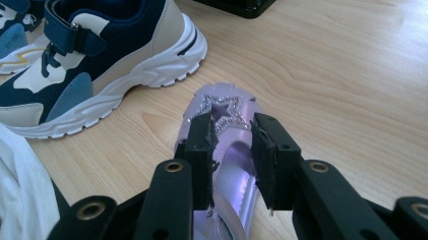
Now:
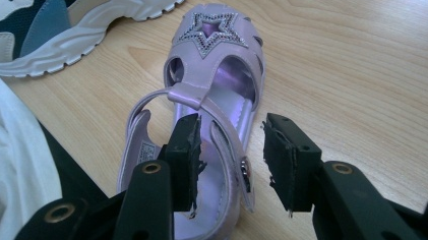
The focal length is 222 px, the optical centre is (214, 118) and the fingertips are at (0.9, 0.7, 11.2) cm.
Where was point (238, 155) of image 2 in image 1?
out of view
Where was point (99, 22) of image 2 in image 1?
[118, 90]
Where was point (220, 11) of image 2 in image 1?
[228, 93]
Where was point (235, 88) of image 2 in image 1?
[241, 164]
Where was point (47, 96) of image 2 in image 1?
[64, 157]
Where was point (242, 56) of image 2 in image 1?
[247, 140]
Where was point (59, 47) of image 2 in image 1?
[80, 113]
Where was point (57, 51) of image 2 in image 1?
[78, 116]
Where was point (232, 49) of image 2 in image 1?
[238, 134]
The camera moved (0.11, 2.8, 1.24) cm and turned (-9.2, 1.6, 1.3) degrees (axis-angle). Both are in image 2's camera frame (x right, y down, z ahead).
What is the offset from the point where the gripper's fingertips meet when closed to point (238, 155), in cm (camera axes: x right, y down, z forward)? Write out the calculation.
Match in image 1: out of view, so can't triangulate
Depth ≈ 10.3 cm
Right of the camera = (x - centre x) · depth / focal length = (238 - 214) · 10.3 / 222 = 1.1 cm
Down from the camera = (y - centre y) · depth / focal length = (155 - 118) · 10.3 / 222 = 1.7 cm
From the fingertips = (right, down, depth) - fingertips = (1.1, 1.7, 10.3) - (0.9, 0.7, 11.2) = (0.2, 1.0, -0.9) cm
Between the fingers? yes
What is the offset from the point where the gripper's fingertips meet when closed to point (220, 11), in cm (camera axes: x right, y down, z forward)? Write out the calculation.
Match in image 1: (228, 93)
Lens distortion: small
Corrected for the turn = (228, 93) rotated by (9.2, -1.6, -1.3) degrees = (221, 56)
Parallax in y = 56 - 11 = 45 px
Pixels from centre = 56 - 118 = -62 px
Depth = (focal length · move down - pixels from centre · move ahead) / parallax = (222 · 2.8 - (-62) · 1.24) / 45 = (621.6 - (-76.88)) / 45 = 698.48 / 45 = 15.5 cm
Right of the camera = (x - centre x) · depth / focal length = (220 - 214) · 15.5 / 222 = 0.4 cm
Down from the camera = (y - centre y) · depth / focal length = (11 - 118) · 15.5 / 222 = -7.5 cm
From the fingertips = (right, down, depth) - fingertips = (0.4, -7.5, 15.5) - (0.9, 0.7, 11.2) = (-0.5, -8.2, 4.3) cm
Between the fingers? no
